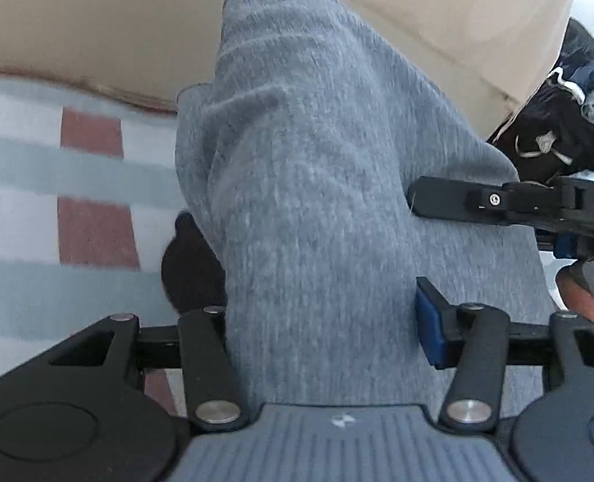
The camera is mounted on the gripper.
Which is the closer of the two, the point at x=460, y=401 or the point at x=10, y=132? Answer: The point at x=460, y=401
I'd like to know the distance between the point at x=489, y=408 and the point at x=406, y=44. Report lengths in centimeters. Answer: 61.2 cm
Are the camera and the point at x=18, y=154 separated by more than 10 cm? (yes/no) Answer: Yes
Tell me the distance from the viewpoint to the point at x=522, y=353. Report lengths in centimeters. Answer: 9.1 cm
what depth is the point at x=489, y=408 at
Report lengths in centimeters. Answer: 6.4 cm
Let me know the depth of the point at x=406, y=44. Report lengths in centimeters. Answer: 57.2 cm
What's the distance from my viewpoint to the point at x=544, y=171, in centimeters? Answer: 92.1 cm
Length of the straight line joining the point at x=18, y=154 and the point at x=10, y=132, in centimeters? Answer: 3.3 cm
